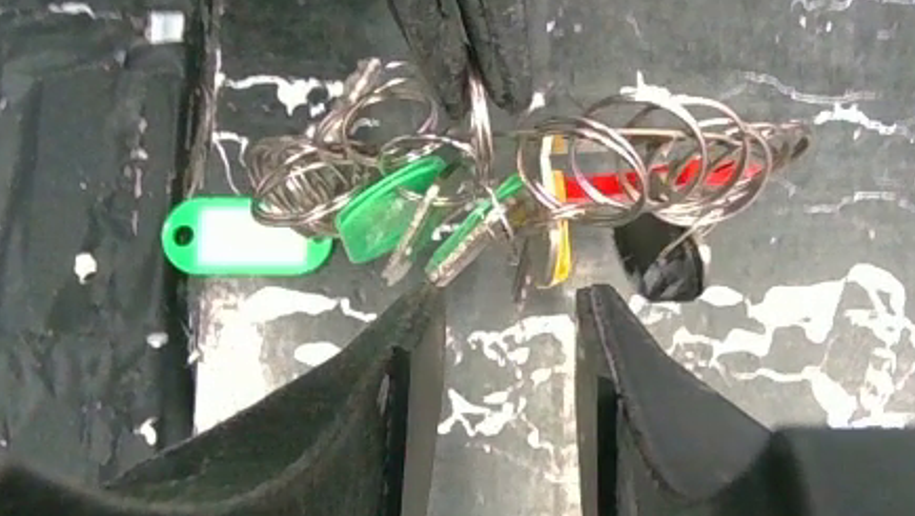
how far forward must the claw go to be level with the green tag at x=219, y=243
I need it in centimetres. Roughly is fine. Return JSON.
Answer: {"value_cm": 8}
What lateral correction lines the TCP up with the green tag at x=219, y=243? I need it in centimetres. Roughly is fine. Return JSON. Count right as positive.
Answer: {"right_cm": -9}
